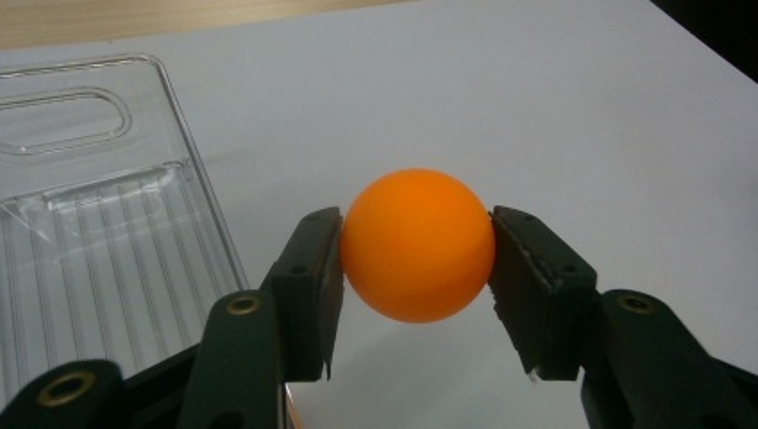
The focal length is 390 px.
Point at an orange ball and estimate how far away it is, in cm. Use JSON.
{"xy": [417, 240], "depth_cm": 8.3}
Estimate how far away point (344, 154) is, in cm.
25.6
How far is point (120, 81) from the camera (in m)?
0.24
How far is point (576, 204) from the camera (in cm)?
27.8
